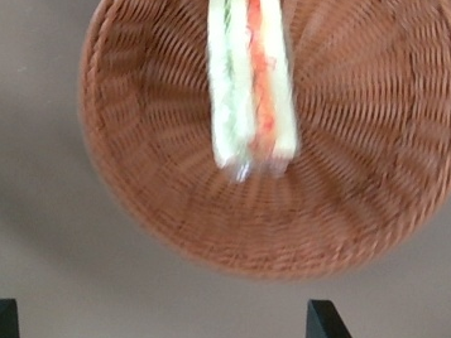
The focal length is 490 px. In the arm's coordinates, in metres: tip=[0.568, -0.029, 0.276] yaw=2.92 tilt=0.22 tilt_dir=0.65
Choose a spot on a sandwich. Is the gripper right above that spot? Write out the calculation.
Sandwich: at (250, 68)
Where the gripper would land: (217, 152)
Offset right in the image ≈ 0.020 m
Offset up in the image ≈ 0.049 m
Image right, in the arm's axes = (cos(yaw), sin(yaw)) = (cos(2.92), sin(2.92)) = (-0.976, 0.220)
Image up, in the arm's axes = (-sin(yaw), cos(yaw)) = (-0.220, -0.976)
Move = offset right × image right + offset up × image up = 0.020 × (-0.976, 0.220) + 0.049 × (-0.220, -0.976) = (-0.030, -0.043) m
New position = tip + move = (0.568, -0.029) + (-0.030, -0.043) = (0.538, -0.072) m
Distance to move = √((-0.030)² + (-0.043)²) = 0.052 m
Lined up (within 0.02 m)? 0.052 ≥ 0.02, so no
